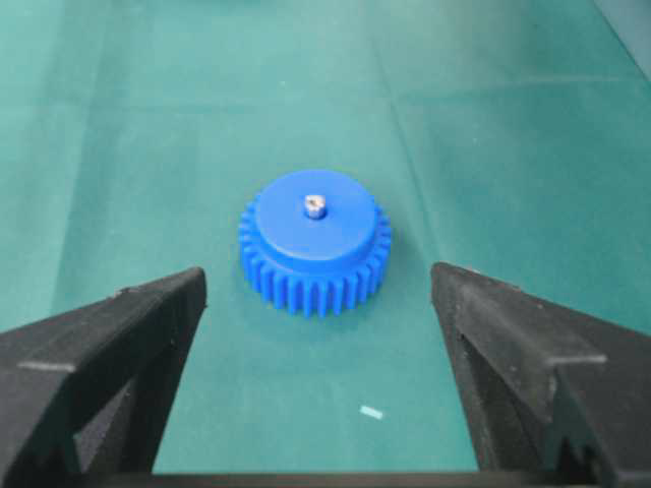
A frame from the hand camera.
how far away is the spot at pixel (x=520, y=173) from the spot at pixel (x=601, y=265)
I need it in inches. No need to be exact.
Approximately 4 inches.
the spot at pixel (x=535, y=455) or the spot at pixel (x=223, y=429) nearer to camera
The spot at pixel (x=535, y=455).
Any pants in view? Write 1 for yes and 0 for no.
0
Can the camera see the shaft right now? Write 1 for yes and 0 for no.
1
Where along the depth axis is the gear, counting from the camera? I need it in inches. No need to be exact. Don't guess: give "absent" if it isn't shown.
Approximately 15 inches.
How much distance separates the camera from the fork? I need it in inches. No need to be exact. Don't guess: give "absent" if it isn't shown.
absent
